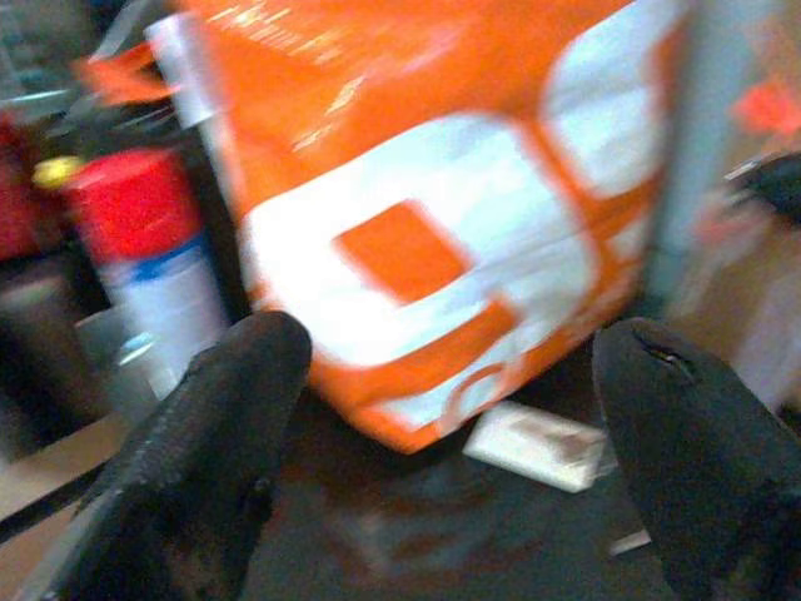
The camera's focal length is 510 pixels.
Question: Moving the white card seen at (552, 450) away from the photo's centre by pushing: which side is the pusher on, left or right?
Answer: left

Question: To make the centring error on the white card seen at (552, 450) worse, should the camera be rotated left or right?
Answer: left

